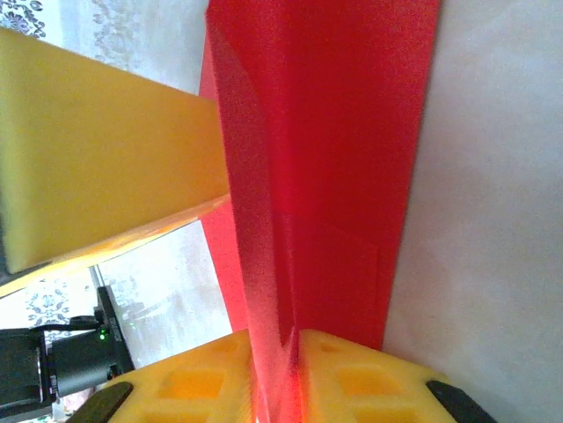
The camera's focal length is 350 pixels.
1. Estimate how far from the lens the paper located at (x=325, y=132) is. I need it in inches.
3.2 inches
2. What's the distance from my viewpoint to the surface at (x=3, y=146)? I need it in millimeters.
46 millimeters
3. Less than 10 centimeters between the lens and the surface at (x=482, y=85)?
yep
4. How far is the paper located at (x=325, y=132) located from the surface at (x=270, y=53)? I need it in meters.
0.023 meters
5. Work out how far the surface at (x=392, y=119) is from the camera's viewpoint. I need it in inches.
2.9 inches
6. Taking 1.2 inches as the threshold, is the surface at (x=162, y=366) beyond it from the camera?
yep
